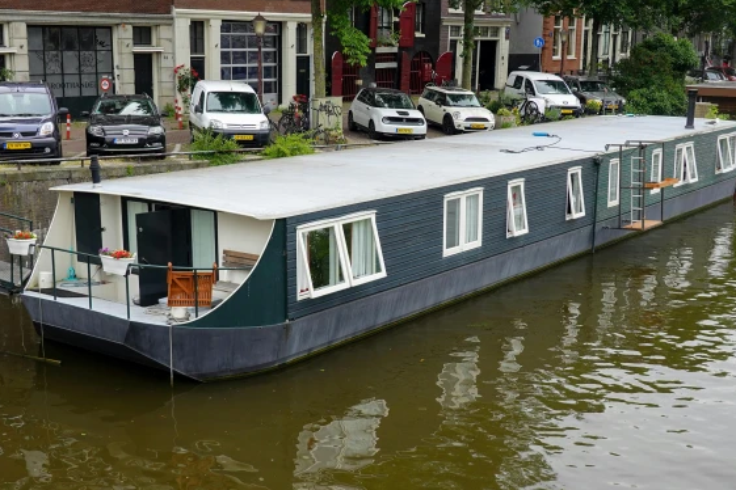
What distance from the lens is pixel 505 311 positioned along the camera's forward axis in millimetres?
20211

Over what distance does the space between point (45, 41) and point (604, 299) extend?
75.5ft

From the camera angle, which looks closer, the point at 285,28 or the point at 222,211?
the point at 222,211

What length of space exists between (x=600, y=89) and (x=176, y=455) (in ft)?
114

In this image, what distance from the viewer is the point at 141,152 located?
79.4 ft

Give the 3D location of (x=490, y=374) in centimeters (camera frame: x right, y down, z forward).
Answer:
(199, 211, 1678)

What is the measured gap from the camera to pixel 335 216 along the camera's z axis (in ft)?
55.5

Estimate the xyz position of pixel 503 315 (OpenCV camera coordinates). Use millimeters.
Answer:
(2618, 1360, 19946)

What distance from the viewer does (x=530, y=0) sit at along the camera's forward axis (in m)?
44.8

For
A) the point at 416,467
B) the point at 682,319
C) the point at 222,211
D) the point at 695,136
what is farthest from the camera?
the point at 695,136

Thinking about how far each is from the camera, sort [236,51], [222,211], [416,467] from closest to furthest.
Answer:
[416,467] < [222,211] < [236,51]

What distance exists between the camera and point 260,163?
71.5 ft

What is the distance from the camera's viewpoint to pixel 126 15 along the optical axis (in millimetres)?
37402

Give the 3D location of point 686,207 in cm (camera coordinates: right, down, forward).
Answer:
(929, -109, 2996)

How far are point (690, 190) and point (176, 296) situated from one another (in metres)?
19.3

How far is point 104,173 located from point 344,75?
1003 inches

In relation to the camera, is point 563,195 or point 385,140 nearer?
point 563,195

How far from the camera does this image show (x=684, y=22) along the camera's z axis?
54.9 metres

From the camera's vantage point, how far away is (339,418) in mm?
14833

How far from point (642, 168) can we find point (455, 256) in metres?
9.04

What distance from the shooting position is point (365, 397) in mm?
15596

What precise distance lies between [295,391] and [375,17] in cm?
3513

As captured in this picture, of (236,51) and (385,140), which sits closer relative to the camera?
(385,140)
